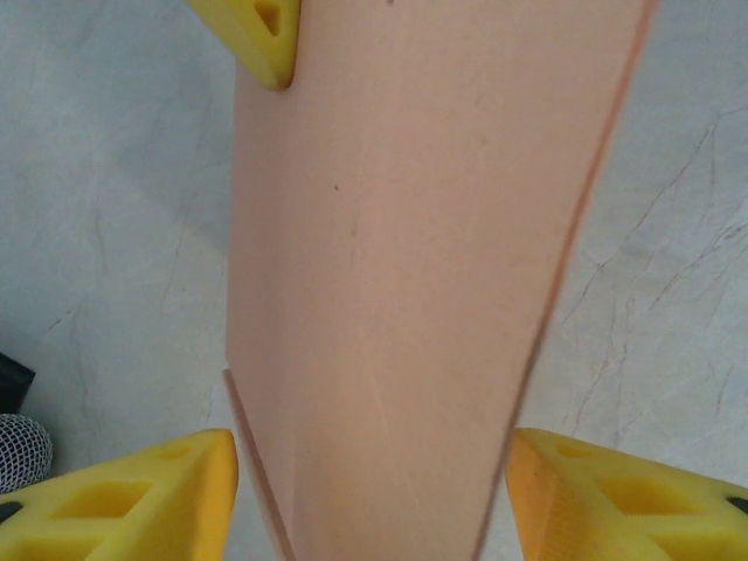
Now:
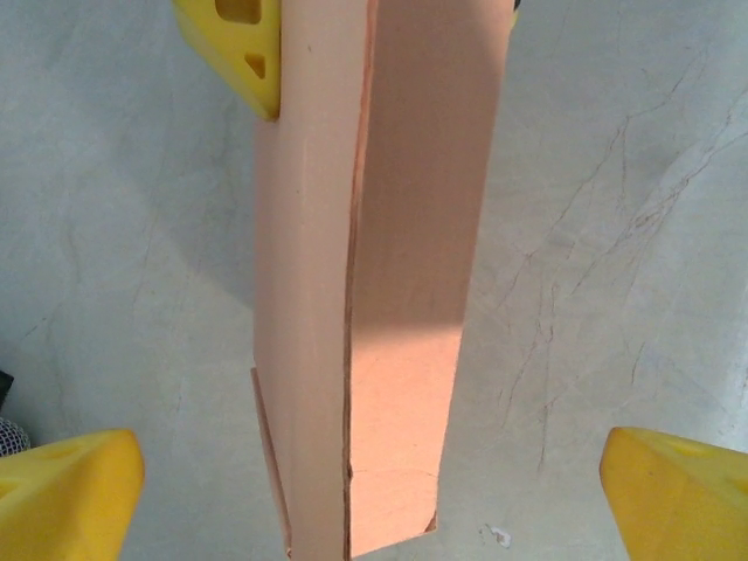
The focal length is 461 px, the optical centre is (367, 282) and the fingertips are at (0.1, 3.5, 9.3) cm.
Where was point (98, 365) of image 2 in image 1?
[124, 363]
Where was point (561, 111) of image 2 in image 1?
[641, 108]
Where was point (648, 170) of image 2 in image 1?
[741, 175]
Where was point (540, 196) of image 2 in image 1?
[615, 201]
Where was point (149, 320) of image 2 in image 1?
[179, 318]
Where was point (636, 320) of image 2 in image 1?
[723, 342]
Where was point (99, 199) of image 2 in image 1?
[129, 187]
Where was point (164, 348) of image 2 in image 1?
[195, 349]
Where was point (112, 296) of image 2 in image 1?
[141, 291]
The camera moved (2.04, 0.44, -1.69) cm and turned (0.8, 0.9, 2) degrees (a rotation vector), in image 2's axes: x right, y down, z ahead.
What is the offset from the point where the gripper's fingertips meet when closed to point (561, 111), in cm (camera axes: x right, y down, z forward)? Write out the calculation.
Match in image 1: (641, 108)
Lens distortion: small
Without the rotation = (641, 108) rotated by (-0.8, -0.9, -2) degrees = (624, 108)
Disparity in x = 624 − 561 = 63 px
Pixels from centre = 624 − 367 = 257 px
Depth = (focal length × move right − pixels from centre × move ahead) / disparity = (461 × 2.04 − 257 × (-1.69)) / 63 = (940.44 − (-434.33)) / 63 = 1374.77 / 63 = 21.8 cm
Right of the camera = (x − centre x) × depth / focal length = (561 − 367) × 21.8 / 461 = 9.2 cm
Down from the camera = (y − centre y) × depth / focal length = (111 − 282) × 21.8 / 461 = -8.1 cm
Offset = (right, down, depth) − fingertips = (9.2, -8.1, 21.8) − (0.1, 3.5, 9.3) = (9.1, -11.6, 12.5) cm
Between the fingers? no
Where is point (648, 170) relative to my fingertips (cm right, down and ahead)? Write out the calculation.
Match in image 1: (741, 175)
Lens distortion: small
Without the rotation = (741, 175) rotated by (-0.8, -0.9, -2) degrees = (724, 170)
Disparity in x = 724 − 648 = 76 px
Pixels from centre = 724 − 367 = 357 px
Depth = (focal length × move right − pixels from centre × move ahead) / disparity = (461 × 2.04 − 357 × (-1.69)) / 76 = (940.44 − (-603.33)) / 76 = 1543.77 / 76 = 20.3 cm
Right of the camera = (x − centre x) × depth / focal length = (648 − 367) × 20.3 / 461 = 12.4 cm
Down from the camera = (y − centre y) × depth / focal length = (170 − 282) × 20.3 / 461 = -4.9 cm
Offset = (right, down, depth) − fingertips = (12.4, -4.9, 20.3) − (0.1, 3.5, 9.3) = (12.3, -8.4, 11.0) cm
Between the fingers? no
